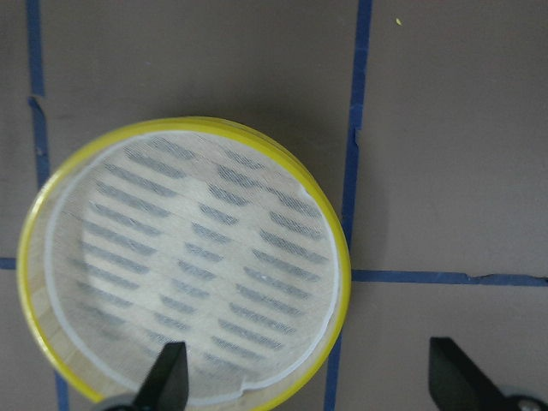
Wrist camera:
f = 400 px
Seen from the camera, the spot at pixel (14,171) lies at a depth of 31 centimetres.
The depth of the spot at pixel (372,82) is 30 centimetres.
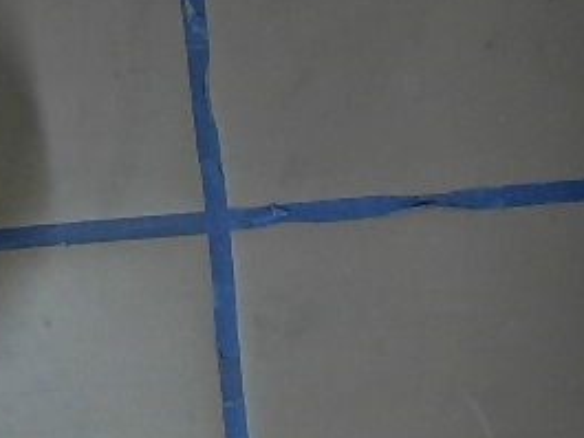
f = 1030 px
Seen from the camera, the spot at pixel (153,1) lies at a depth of 44 centimetres.
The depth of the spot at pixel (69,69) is 44 centimetres.
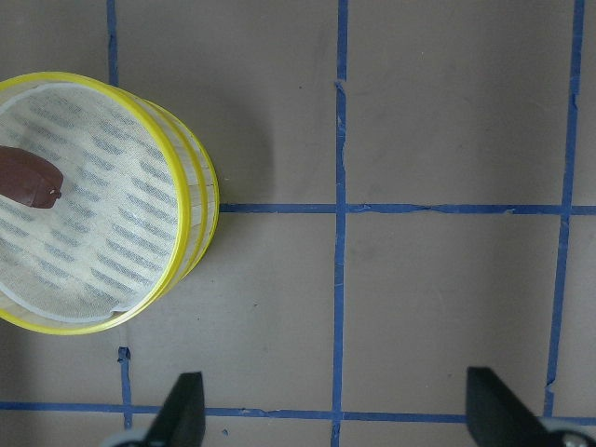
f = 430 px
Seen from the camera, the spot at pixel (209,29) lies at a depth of 45 centimetres.
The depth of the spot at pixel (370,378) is 49 centimetres.
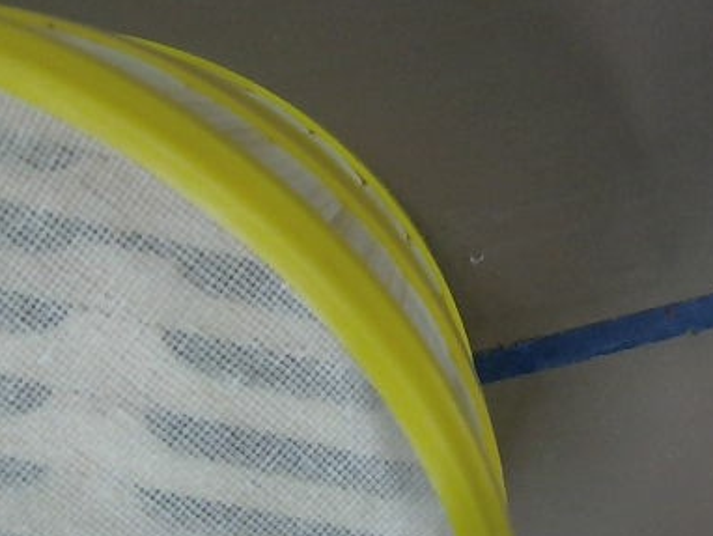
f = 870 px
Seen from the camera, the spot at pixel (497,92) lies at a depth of 23 centimetres.
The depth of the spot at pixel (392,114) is 23 centimetres.
